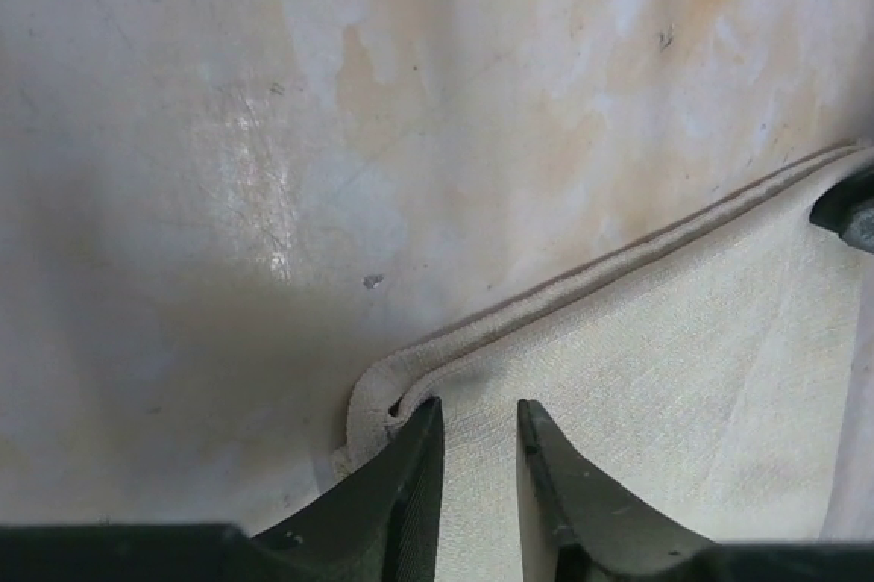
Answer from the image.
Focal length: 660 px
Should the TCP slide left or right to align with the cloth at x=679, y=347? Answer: right
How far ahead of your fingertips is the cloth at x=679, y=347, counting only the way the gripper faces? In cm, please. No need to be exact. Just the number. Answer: 6
